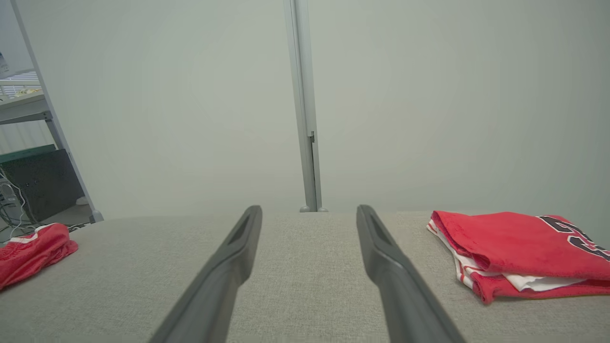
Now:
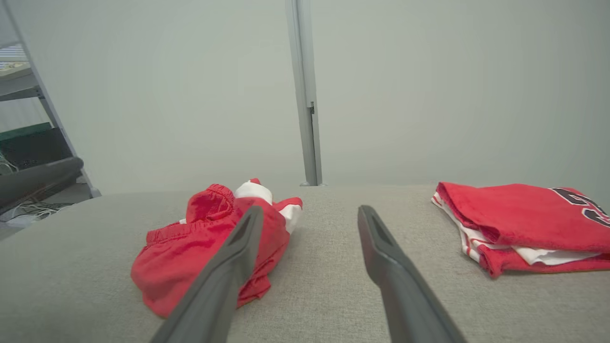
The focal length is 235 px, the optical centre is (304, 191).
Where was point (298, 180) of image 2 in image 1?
[298, 204]
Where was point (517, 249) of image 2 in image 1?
[507, 276]
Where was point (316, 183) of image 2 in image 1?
[317, 209]
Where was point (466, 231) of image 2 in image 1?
[460, 259]
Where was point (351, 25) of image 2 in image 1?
[348, 63]
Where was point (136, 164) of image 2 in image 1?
[139, 187]
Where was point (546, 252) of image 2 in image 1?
[534, 279]
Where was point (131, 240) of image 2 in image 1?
[139, 266]
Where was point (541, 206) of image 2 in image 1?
[529, 234]
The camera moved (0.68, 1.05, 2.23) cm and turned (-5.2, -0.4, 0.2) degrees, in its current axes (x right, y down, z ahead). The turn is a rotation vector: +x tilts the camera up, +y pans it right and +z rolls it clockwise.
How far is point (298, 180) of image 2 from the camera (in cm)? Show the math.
Same point in image 1: (298, 204)
Lens distortion: small
Without the rotation = (298, 204) rotated by (5.2, 0.4, -0.2) degrees = (300, 183)
Disparity in y = 183 - 180 = 3 px, too small to triangulate
Depth by eye ≈ 83.3 cm
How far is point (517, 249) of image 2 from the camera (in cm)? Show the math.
Same point in image 1: (507, 276)
Lens distortion: too large to triangulate
Depth by eye ≈ 22.9 cm
